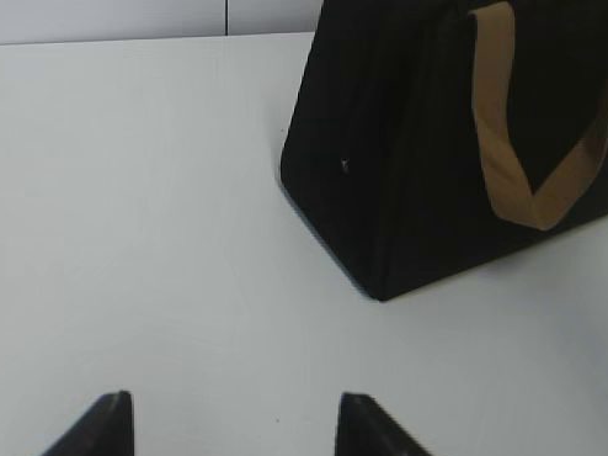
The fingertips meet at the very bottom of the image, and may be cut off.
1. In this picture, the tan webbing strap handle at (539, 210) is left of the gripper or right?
right
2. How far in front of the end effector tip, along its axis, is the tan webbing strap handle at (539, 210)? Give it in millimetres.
241 millimetres
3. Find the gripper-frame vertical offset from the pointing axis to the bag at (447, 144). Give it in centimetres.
up: 2.8 centimetres
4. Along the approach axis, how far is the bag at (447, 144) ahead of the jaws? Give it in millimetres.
212 millimetres
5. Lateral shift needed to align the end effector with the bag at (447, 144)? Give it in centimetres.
right: 10.9 centimetres
